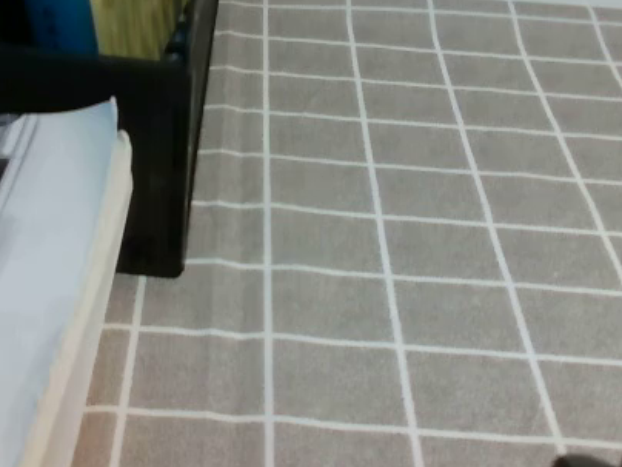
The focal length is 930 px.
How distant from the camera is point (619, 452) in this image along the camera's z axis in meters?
0.320

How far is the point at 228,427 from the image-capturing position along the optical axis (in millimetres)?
302

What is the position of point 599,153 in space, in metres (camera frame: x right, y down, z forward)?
(0.138, -0.038, 0.466)

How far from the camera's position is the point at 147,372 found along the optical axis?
315mm

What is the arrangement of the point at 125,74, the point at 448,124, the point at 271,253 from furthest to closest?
1. the point at 448,124
2. the point at 271,253
3. the point at 125,74

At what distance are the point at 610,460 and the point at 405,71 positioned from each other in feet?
0.826

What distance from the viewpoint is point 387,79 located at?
1.625 ft

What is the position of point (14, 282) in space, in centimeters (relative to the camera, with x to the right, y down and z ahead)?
(-7.6, 1.3, 23.4)

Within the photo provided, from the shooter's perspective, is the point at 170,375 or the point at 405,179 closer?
the point at 170,375

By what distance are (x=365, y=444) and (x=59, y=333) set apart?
12.3 cm

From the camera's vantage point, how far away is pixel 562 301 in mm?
376

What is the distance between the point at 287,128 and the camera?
0.448 m

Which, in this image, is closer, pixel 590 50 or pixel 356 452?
pixel 356 452

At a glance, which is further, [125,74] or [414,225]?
[414,225]

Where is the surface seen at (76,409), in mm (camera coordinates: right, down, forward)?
(-62, 46, 241)

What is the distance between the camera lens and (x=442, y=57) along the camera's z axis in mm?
519

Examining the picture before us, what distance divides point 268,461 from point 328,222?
12.9cm

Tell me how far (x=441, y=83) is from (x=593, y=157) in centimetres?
8.7

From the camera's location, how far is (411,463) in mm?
303

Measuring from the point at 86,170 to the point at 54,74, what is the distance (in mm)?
48

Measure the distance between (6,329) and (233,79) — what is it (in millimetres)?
277

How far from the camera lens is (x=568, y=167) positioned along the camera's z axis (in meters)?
0.452

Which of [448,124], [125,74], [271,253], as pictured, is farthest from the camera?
[448,124]
